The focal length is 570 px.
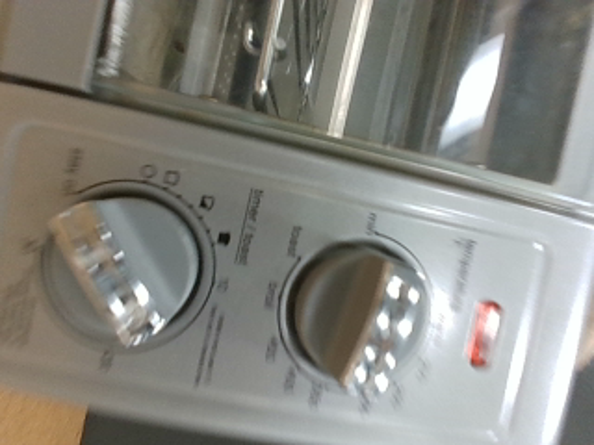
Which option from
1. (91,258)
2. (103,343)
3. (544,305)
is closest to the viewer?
(91,258)

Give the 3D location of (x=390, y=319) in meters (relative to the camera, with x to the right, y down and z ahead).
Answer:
(0.020, 0.024, 0.135)

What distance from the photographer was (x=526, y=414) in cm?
16.7

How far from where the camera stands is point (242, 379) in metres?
0.148

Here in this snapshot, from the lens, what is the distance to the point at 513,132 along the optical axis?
169 millimetres

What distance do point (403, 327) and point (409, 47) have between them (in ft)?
0.270

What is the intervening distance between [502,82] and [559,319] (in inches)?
2.84

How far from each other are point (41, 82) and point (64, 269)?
47 millimetres

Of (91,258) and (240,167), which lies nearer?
(91,258)

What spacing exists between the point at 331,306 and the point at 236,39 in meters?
0.076

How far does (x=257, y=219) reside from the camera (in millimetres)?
147

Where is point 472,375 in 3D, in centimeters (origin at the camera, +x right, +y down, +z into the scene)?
(4.7, 4.4, 16.2)

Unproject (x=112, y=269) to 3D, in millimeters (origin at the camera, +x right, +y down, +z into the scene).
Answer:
(-43, 11, 126)

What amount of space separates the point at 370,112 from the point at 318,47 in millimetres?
23

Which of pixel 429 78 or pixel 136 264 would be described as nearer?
pixel 136 264

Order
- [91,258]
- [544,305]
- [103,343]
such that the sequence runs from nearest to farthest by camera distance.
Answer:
[91,258] → [103,343] → [544,305]

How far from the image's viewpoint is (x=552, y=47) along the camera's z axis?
0.559 feet

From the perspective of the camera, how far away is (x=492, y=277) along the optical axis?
0.161 meters

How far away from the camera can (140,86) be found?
147mm

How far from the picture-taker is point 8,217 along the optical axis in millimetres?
141

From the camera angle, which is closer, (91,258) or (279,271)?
(91,258)

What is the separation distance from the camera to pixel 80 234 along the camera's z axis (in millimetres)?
123

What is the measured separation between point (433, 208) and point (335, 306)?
3.9cm
